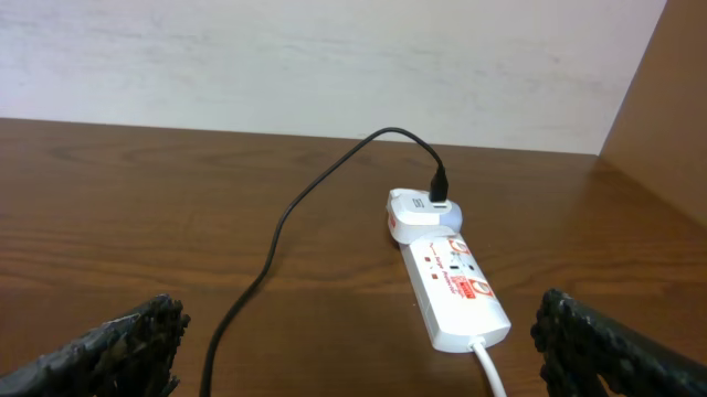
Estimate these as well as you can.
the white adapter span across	63 mm
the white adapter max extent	151 mm
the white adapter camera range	277 mm
